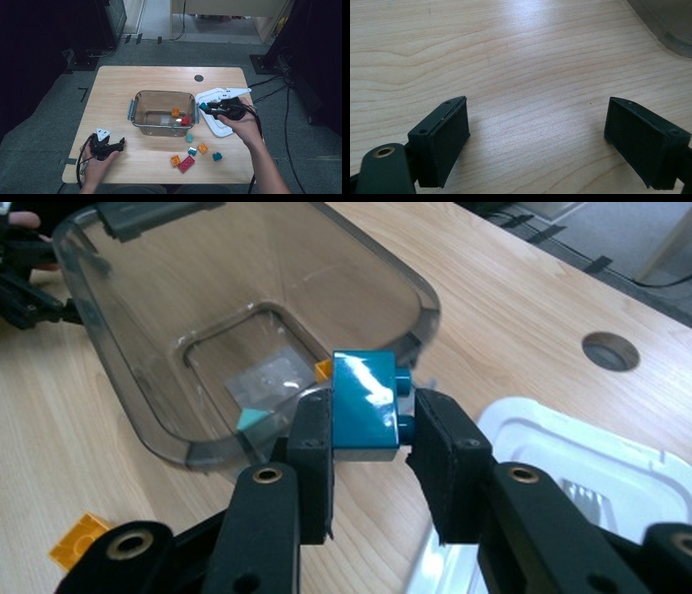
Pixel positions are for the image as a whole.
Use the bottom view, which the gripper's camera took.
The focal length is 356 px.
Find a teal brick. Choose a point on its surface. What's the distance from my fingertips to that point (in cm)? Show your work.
Where the fingertips would meet: at (372, 418), depth ≈ 11.2 cm
Teal brick: at (364, 401), depth ≈ 9.8 cm
Ahead = object depth − fingertip depth = 9.8 − 11.2 = -1.4 cm
Right of the fingertips ≈ -0.3 cm
Down from the fingertips ≈ -0.5 cm
Distance = √(ahead² + right² + down²) = √((-1.4)² + (-0.3)² + (-0.5)²) = 1.5 cm
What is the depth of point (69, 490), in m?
0.270
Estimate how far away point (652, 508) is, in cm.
24.7
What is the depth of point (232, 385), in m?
0.317
